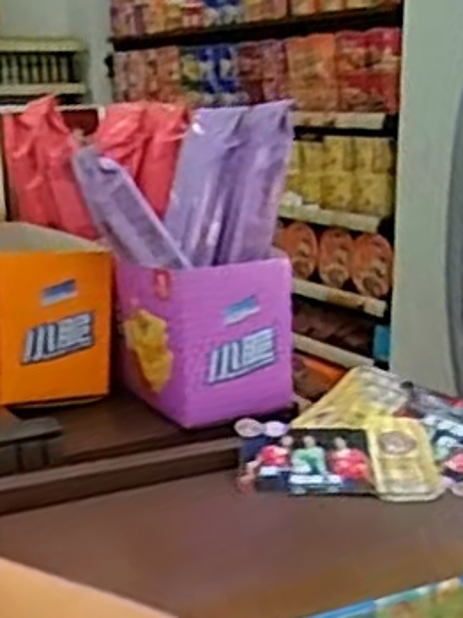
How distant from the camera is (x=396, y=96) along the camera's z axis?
8.994 ft

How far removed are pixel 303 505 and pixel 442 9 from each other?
2.113m

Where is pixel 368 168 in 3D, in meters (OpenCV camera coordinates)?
(0.381, -0.387, 2.913)

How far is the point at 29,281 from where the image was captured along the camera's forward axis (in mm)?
728

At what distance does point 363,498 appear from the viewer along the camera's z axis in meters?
0.614

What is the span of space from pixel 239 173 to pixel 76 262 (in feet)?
0.471

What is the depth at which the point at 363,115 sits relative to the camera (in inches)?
114.46

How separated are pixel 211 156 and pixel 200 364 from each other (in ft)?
0.566

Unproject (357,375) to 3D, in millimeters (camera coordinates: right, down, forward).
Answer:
(93, 49, 754)

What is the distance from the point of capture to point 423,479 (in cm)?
63.2

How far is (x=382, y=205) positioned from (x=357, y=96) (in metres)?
0.310

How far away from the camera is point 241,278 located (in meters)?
0.718

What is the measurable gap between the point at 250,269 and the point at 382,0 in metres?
2.160

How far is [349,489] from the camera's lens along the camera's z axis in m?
0.623

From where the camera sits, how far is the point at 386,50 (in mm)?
2744

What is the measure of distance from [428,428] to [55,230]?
34.6 cm

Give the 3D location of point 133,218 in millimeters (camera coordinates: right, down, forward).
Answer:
(-68, -62, 712)

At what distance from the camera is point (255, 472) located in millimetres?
650
